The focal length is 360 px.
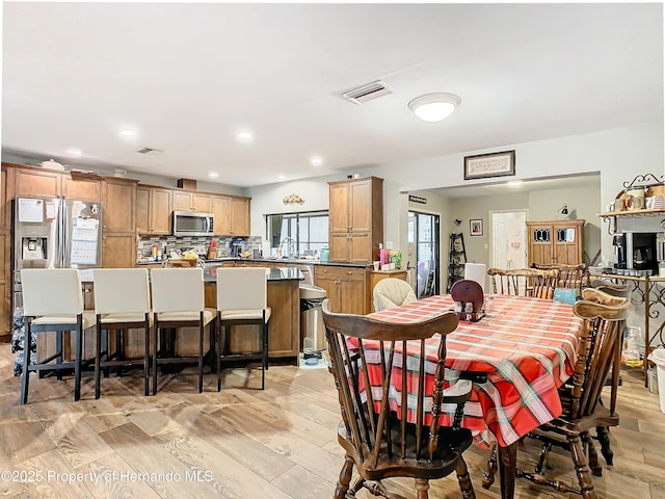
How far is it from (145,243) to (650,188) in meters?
6.92

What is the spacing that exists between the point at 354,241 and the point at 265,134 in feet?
7.14

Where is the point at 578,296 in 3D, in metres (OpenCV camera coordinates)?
(2.06, 0.40, 3.03)

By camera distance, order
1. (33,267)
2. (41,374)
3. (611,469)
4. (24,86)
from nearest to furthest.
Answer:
1. (611,469)
2. (24,86)
3. (41,374)
4. (33,267)

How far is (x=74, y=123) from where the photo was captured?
3.53m

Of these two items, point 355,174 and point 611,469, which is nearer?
point 611,469

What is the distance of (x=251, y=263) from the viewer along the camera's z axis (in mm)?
6828

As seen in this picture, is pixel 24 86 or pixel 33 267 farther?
pixel 33 267

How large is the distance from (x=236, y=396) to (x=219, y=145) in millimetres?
2900

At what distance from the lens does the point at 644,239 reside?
3.38 meters

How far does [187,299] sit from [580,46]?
10.5 ft

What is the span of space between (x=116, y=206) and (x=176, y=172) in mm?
1104

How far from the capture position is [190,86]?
2725 mm

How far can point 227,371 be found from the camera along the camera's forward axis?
3416 millimetres

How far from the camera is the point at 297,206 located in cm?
674

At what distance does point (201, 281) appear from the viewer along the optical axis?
2930mm

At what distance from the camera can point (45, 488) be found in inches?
70.4

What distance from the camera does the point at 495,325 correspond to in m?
1.95

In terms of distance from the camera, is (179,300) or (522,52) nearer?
(522,52)

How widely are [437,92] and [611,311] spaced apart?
2.01m

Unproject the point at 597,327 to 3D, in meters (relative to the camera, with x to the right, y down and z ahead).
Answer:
(1.16, 0.34, 1.58)

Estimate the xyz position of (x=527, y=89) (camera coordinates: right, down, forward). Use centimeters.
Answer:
(149, -122, 277)

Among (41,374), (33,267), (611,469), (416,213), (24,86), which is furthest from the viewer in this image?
(416,213)
